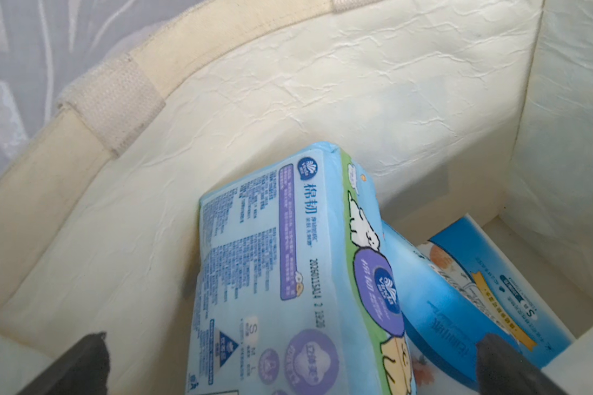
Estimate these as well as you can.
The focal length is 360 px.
At a constant speed, which of the paler blue tissue pack @ (284, 292) or the blue floral pack @ (487, 292) would the camera reach sooner if heading straight for it?
the paler blue tissue pack
If someone behind the camera can't find the blue floral pack @ (487, 292), should I say check to the left or right of the paler blue tissue pack @ (284, 292)?
right
With the camera turned upside down around its lens axis, which side of the paler blue tissue pack @ (284, 292) would the blue floral pack @ (487, 292) be on, left or right?
left
Suppose a laser rangefinder on the camera measures both. Which reflection returns sooner, the blue floral pack @ (487, 292) or the paler blue tissue pack @ (284, 292)?
the paler blue tissue pack
